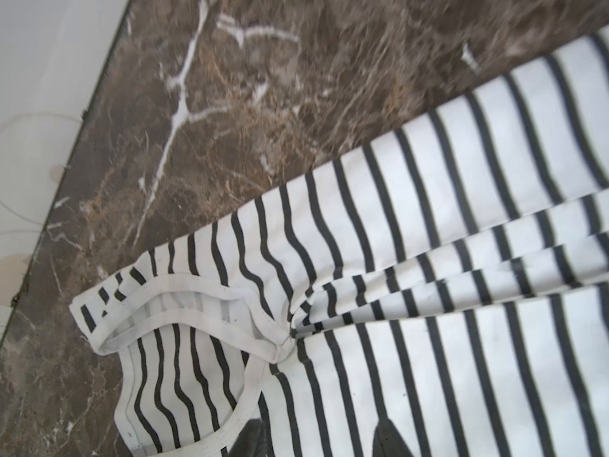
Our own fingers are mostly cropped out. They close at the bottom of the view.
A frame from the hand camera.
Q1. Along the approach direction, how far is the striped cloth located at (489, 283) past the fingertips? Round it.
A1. approximately 0.07 meters

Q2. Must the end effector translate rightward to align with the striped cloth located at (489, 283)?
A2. yes

